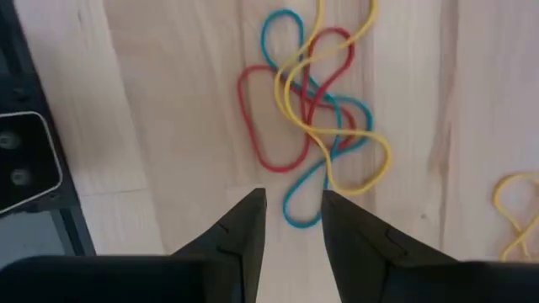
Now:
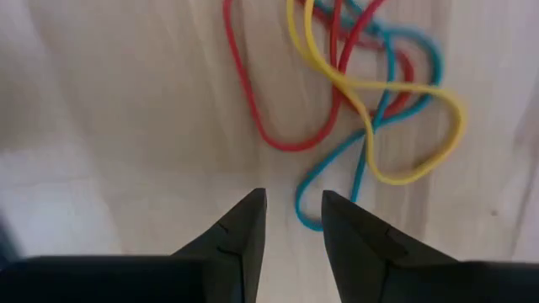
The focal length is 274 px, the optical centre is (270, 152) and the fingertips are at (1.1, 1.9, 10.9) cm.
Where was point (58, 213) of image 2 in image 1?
[122, 215]
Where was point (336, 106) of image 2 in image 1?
[306, 144]
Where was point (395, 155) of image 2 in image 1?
[347, 175]
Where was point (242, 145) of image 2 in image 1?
[247, 168]
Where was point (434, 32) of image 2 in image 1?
[365, 99]
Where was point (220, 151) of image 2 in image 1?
[233, 173]
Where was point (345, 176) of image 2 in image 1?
[316, 190]
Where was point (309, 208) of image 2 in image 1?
[292, 211]
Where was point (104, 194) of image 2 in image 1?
[156, 202]
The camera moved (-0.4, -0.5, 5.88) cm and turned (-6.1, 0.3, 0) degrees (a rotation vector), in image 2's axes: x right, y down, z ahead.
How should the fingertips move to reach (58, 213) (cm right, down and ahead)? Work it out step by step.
Same point in image 1: (122, 215)
Lens distortion: small
Without the rotation = (122, 215) rotated by (6.1, -0.3, 0) degrees = (123, 185)
Disparity in x = 123 - 58 = 65 px
Pixels from centre = 123 - 270 = -147 px
Depth = (focal length × move right - pixels from centre × move ahead) / disparity = (274 × (-0.4) - (-147) × 5.88) / 65 = (-109.6 - (-864.36)) / 65 = 754.76 / 65 = 11.6 cm
Right of the camera = (x - centre x) × depth / focal length = (58 - 270) × 11.6 / 274 = -9.0 cm
Down from the camera = (y - centre y) × depth / focal length = (213 - 152) × 11.6 / 274 = 2.6 cm
Offset = (right, down, depth) - fingertips = (-9.0, 2.6, 11.6) - (1.1, 1.9, 10.9) = (-10.1, 0.7, 0.7) cm
Would closing now pinch that exact spot? no
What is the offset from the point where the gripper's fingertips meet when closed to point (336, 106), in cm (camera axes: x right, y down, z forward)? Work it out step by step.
Same point in image 1: (306, 144)
Lens distortion: small
Without the rotation = (306, 144) rotated by (6.1, -0.3, 0) degrees = (305, 115)
Disparity in x = 305 - 336 = -31 px
Pixels from centre = 305 - 270 = 35 px
Depth = (focal length × move right - pixels from centre × move ahead) / disparity = (274 × (-0.4) - 35 × 5.88) / (-31) = (-109.6 - 205.8) / (-31) = -315.4 / (-31) = 10.2 cm
Right of the camera = (x - centre x) × depth / focal length = (336 - 270) × 10.2 / 274 = 2.5 cm
Down from the camera = (y - centre y) × depth / focal length = (106 - 152) × 10.2 / 274 = -1.7 cm
Offset = (right, down, depth) - fingertips = (2.5, -1.7, 10.2) - (1.1, 1.9, 10.9) = (1.4, -3.6, -0.7) cm
Would closing now pinch that exact spot? no
